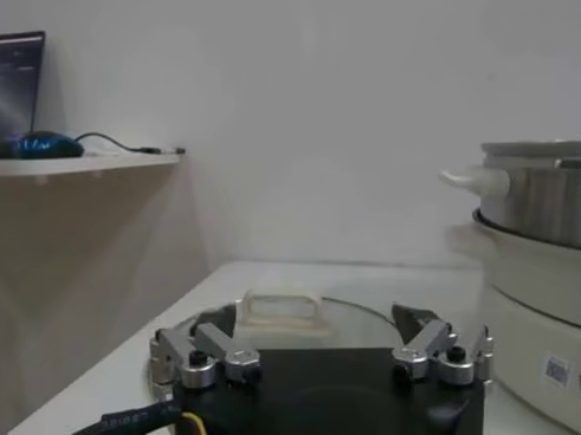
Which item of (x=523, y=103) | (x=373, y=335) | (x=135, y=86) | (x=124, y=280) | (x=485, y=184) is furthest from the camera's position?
(x=124, y=280)

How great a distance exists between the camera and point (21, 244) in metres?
0.888

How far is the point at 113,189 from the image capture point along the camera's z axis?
81.8cm

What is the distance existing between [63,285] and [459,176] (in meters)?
0.881

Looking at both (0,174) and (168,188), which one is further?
(168,188)

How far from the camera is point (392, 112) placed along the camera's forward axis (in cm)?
68.0

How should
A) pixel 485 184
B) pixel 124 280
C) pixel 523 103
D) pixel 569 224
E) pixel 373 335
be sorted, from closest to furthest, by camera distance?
pixel 569 224, pixel 485 184, pixel 373 335, pixel 523 103, pixel 124 280

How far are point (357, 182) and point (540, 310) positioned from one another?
442 millimetres

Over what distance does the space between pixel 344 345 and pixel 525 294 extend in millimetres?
198

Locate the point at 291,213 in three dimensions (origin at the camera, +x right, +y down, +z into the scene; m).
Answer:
(0.002, -0.008, 0.746)

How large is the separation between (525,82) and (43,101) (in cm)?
93.2

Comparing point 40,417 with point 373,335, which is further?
point 373,335

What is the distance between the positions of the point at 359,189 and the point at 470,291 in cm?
25.4

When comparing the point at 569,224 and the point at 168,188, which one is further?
the point at 168,188

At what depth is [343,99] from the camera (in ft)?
2.276

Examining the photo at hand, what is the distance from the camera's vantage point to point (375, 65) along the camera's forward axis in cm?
67.3

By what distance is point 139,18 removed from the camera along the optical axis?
2.470 ft

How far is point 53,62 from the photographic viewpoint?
0.807 metres

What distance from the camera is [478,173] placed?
33.2 centimetres

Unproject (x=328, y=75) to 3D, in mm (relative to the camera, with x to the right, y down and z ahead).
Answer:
(68, -253, 693)

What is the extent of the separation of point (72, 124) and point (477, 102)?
791 millimetres

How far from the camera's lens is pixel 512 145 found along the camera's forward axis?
307 millimetres

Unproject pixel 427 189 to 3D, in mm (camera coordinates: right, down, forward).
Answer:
(243, -49, 685)
